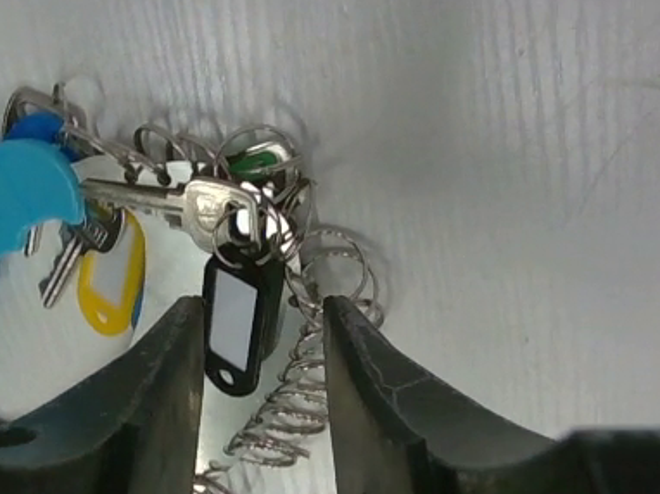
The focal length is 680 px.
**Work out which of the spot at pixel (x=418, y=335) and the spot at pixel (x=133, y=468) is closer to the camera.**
The spot at pixel (x=133, y=468)

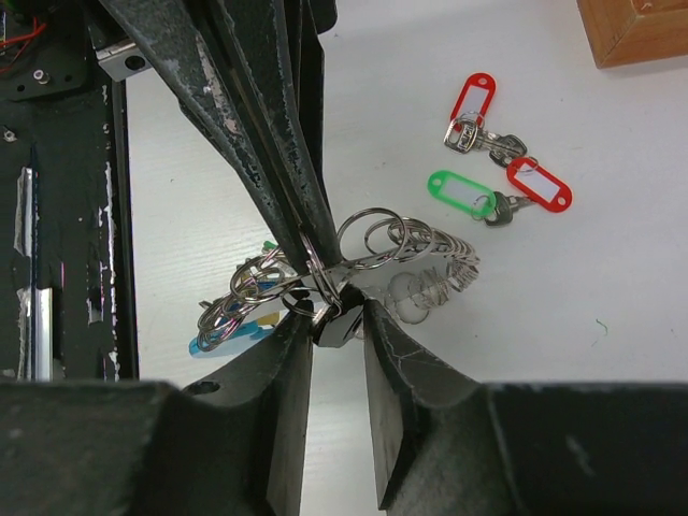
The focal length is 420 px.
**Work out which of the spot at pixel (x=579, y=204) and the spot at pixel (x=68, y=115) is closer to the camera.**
The spot at pixel (x=579, y=204)

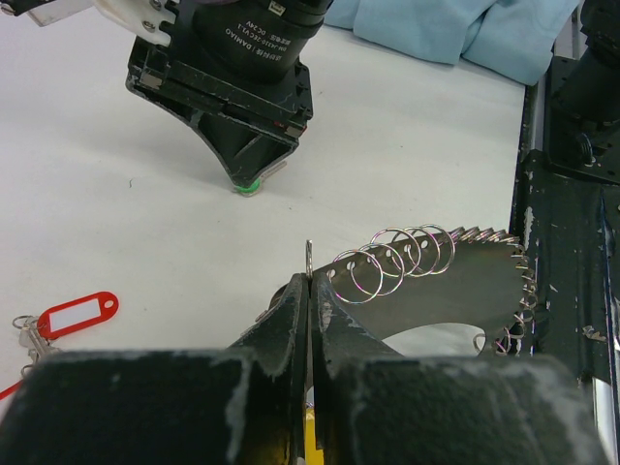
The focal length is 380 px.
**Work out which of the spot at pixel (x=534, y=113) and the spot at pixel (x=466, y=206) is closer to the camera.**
The spot at pixel (x=466, y=206)

